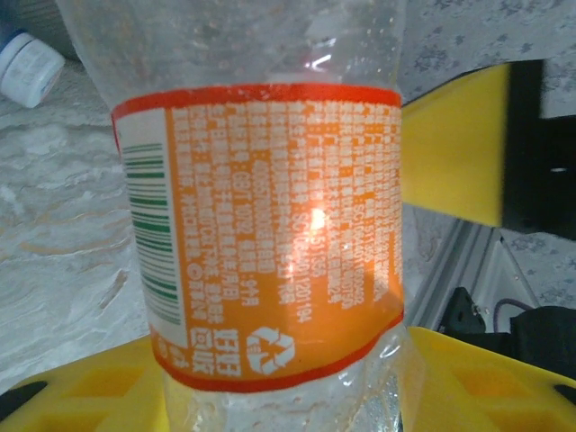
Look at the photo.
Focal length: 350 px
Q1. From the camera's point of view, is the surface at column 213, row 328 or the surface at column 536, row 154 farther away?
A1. the surface at column 536, row 154

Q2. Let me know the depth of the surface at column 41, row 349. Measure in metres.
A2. 0.169m

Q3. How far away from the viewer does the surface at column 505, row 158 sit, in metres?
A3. 0.123m

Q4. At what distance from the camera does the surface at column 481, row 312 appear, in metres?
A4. 0.481m

